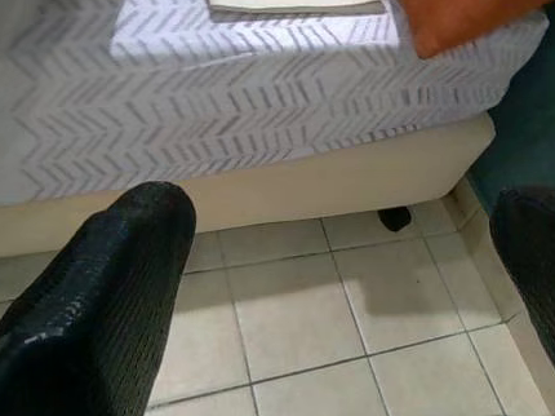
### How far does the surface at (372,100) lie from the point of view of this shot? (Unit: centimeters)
I'd say 62.2 cm.

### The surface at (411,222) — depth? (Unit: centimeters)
About 99.0 cm from the camera.

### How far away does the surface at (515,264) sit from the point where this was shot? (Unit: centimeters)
Roughly 9.6 cm from the viewpoint.

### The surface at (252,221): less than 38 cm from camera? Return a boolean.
False

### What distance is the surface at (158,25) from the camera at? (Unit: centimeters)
Looks like 49.9 cm.

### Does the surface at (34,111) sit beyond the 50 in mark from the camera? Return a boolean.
False

